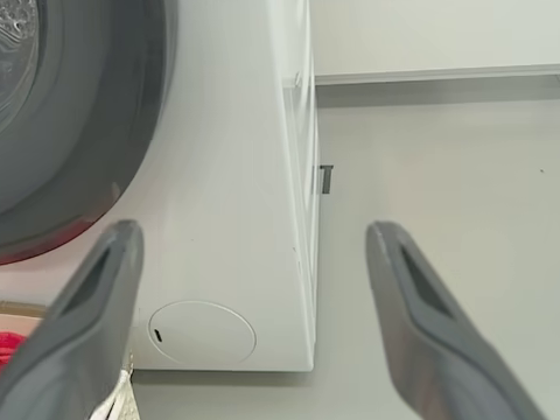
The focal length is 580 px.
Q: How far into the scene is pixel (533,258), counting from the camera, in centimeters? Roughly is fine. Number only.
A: 74
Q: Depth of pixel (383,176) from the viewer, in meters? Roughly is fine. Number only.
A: 0.91
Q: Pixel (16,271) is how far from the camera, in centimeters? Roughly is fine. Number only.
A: 51
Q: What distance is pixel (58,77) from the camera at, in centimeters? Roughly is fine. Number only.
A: 36
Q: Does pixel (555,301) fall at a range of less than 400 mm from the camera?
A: no
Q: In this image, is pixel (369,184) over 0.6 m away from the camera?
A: yes
